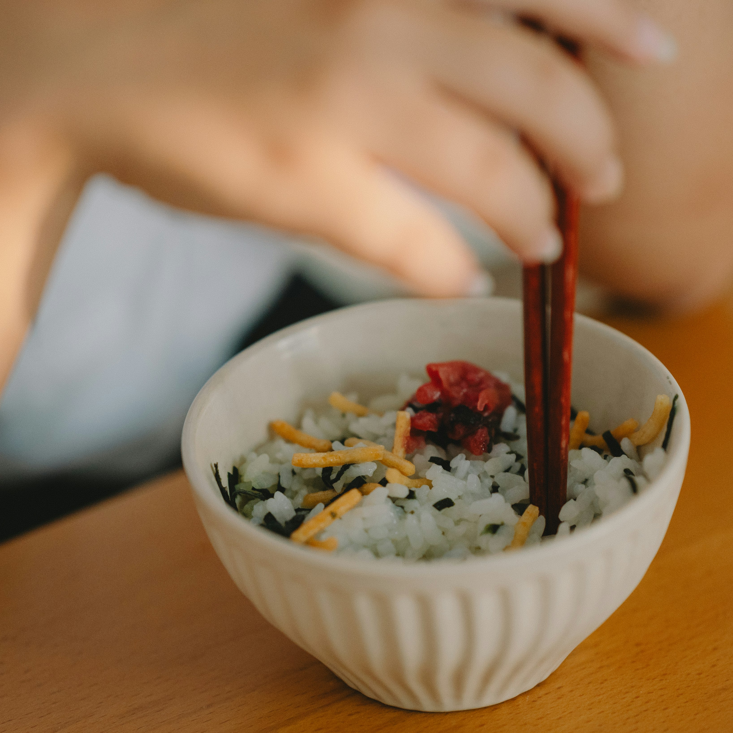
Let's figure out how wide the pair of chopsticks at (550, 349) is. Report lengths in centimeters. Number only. 1.1
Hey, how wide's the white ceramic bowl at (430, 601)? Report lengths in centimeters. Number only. 10.8
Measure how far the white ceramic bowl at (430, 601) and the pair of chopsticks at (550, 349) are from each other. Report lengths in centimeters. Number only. 7.2
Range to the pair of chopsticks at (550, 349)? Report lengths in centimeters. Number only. 31.0
